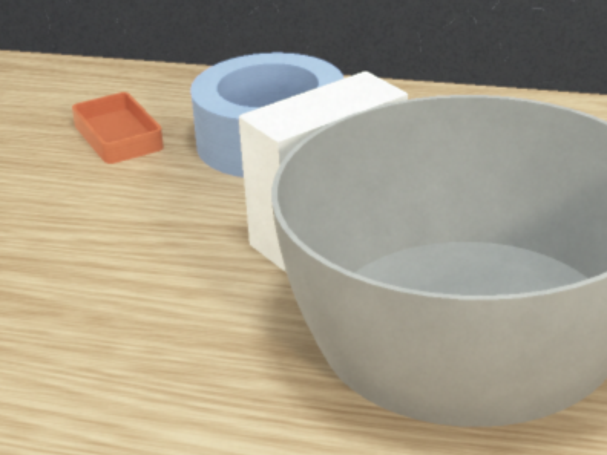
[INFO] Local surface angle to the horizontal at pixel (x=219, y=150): 90°
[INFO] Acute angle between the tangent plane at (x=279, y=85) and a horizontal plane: 90°
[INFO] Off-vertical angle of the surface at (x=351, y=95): 90°
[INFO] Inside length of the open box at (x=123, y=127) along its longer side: 7 cm
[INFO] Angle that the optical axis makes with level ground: 32°
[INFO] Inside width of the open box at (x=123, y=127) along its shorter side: 4 cm
